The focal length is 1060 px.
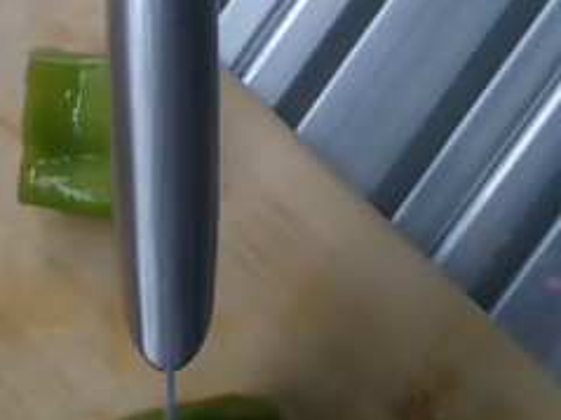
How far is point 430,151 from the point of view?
0.33m

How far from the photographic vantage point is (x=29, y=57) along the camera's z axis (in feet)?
0.93

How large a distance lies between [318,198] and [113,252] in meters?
0.06

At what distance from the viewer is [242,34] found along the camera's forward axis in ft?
1.07

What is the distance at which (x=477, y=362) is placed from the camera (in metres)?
0.31

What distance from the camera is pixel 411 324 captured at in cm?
30.7

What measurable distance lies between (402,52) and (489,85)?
28 millimetres

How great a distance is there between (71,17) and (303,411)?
0.13m

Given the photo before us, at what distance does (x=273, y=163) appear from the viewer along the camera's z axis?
0.31 metres

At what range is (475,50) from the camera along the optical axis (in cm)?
32.6

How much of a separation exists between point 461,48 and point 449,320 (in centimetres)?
8.3

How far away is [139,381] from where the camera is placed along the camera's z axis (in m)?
0.31

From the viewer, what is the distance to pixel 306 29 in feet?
1.07

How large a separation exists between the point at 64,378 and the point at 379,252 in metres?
0.10

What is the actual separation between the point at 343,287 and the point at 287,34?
0.263ft

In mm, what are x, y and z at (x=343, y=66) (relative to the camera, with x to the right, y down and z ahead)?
(19, -44, 326)

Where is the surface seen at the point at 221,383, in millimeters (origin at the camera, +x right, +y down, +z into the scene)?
(-17, 50, 306)

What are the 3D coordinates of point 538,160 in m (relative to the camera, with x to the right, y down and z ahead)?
(0.077, -0.015, 0.325)
